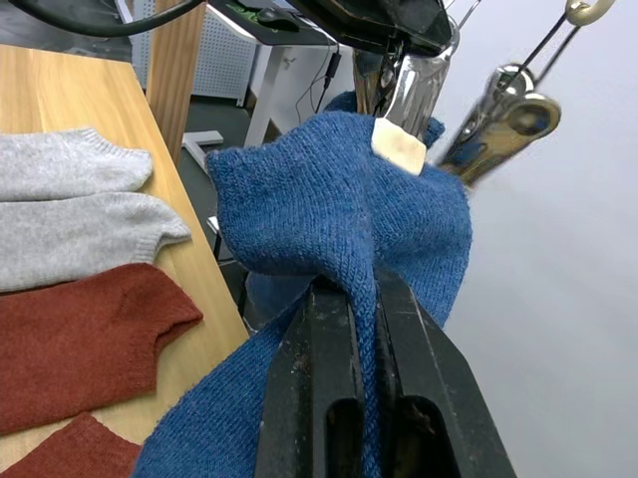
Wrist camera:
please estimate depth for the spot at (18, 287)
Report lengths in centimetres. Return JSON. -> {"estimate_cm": 24}
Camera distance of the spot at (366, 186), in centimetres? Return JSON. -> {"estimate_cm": 11}
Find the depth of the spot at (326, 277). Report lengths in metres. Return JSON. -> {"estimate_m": 0.09}
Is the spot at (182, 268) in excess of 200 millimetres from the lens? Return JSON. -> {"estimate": true}
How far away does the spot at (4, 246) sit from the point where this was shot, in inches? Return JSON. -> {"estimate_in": 10}
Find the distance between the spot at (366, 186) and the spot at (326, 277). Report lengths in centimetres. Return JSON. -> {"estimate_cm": 3}
